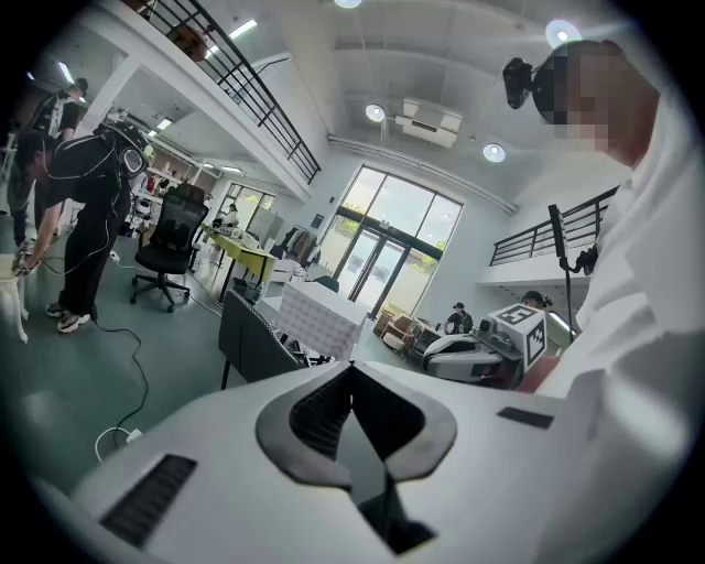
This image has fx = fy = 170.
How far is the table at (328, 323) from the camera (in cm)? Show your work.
Actual size ≈ 69.6 cm
Edges: (282, 298), (357, 340)
Size in the image = sqrt((357 - 282)^2 + (340 - 298)^2) = 86 px
Depth = focal length * actual size / size in the image = 170 * 69.6 / 86 = 137.6 cm
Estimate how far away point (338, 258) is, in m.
5.077
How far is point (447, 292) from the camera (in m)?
4.273
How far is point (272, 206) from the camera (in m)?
5.358
